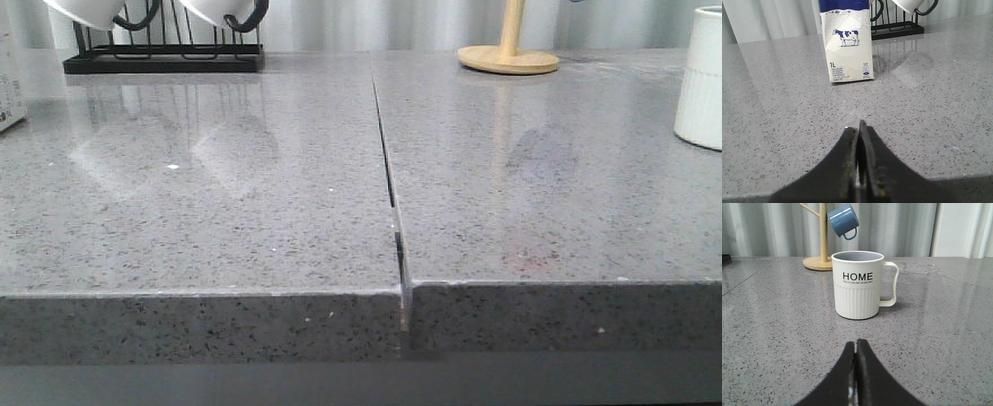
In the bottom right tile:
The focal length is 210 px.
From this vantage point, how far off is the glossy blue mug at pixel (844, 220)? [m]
I'd estimate 0.553 m.

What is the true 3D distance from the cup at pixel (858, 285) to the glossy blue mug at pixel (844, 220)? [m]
0.311 m or so.

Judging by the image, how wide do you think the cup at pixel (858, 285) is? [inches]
Probably around 4.1 in.

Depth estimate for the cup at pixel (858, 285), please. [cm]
30.8 cm, roughly.

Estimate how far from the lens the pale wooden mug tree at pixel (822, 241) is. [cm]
About 60.5 cm from the camera.

